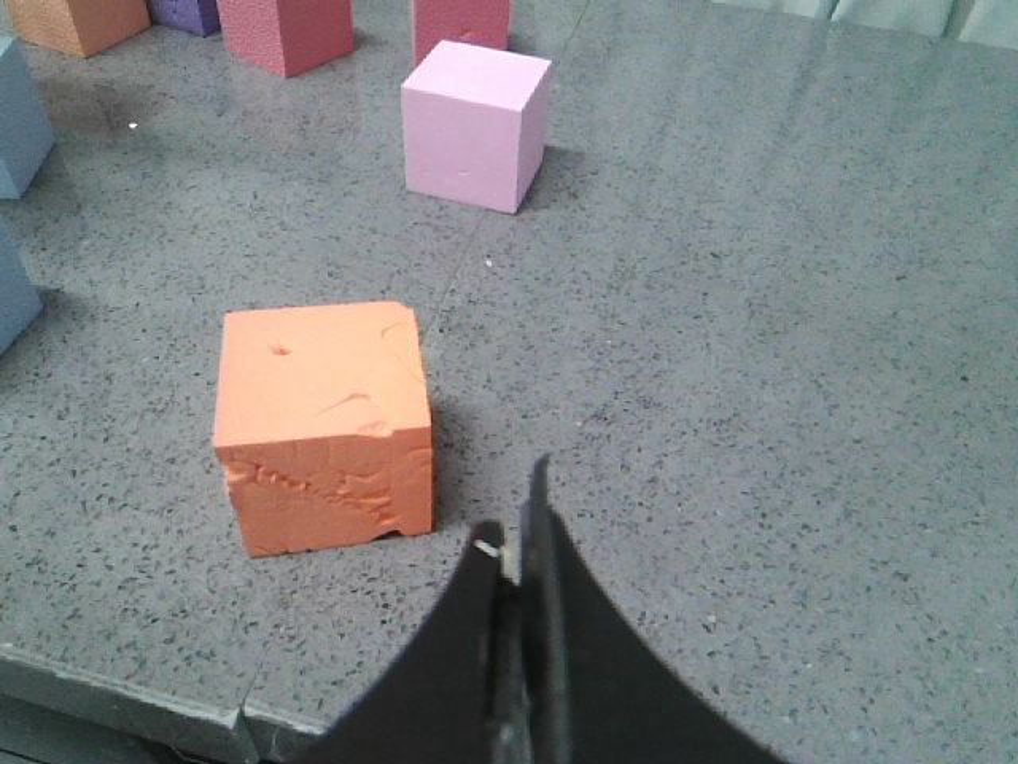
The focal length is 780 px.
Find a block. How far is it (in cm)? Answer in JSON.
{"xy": [323, 414], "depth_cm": 23.7}
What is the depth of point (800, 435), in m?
0.323
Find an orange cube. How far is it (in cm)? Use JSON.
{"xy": [83, 27], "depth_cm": 50.8}
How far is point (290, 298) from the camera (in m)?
0.363
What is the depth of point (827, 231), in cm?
43.1
